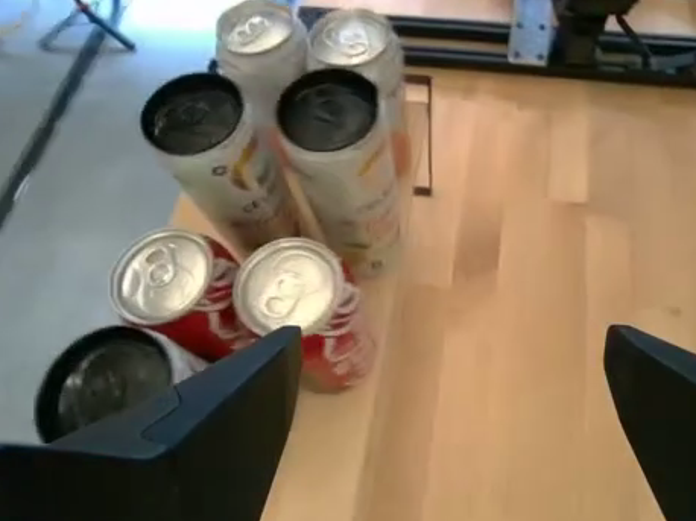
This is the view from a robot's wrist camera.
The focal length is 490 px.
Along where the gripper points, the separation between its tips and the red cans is 5 inches.
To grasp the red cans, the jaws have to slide left.
